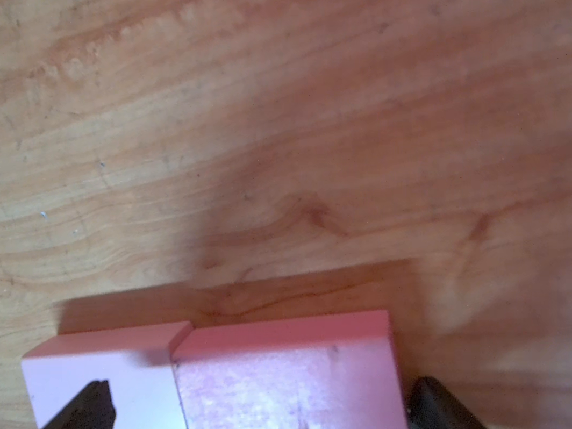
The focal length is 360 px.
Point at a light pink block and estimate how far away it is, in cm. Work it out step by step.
Location: (293, 384)
Opposite edges: (181, 403), (398, 380)
Size in pixels = √((398 - 181)² + (403 - 380)²) = 218 px
Real size ≈ 5.8 cm
Depth = focal length × real size / size in pixels = 360 × 5.8 / 218 = 9.6 cm
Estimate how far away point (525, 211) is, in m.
0.09
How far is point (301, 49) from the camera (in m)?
0.10
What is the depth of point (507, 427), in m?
0.09
